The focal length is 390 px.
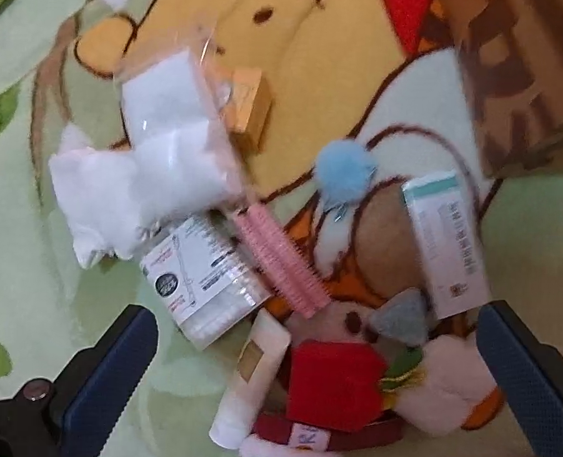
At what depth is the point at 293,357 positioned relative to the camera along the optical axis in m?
0.220

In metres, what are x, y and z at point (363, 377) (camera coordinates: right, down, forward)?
(0.047, 0.089, 0.214)

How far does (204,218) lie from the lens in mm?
238

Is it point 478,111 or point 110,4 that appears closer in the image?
point 478,111

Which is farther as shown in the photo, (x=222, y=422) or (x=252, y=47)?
(x=252, y=47)

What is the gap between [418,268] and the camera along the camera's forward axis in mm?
239

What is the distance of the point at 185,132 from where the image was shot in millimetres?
229

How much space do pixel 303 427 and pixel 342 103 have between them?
218mm

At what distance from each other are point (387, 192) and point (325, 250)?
56 millimetres

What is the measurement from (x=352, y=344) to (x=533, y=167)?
0.539 ft

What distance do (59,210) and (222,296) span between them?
16.7 centimetres

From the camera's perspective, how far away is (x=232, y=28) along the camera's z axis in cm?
27.7

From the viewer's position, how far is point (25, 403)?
65 millimetres

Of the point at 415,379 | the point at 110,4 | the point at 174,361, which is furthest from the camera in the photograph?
the point at 110,4

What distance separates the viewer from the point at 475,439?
217mm

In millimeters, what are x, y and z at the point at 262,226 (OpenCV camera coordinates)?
(-12, -1, 237)

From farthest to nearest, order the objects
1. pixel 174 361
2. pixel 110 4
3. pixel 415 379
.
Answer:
pixel 110 4 > pixel 174 361 > pixel 415 379

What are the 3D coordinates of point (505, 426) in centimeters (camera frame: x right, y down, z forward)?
(15.5, 14.7, 21.5)

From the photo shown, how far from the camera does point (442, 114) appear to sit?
9.76 inches

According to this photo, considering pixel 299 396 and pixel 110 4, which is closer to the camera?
pixel 299 396

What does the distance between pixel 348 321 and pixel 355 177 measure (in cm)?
9.4

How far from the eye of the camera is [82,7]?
0.320m

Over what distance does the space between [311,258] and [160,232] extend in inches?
4.04
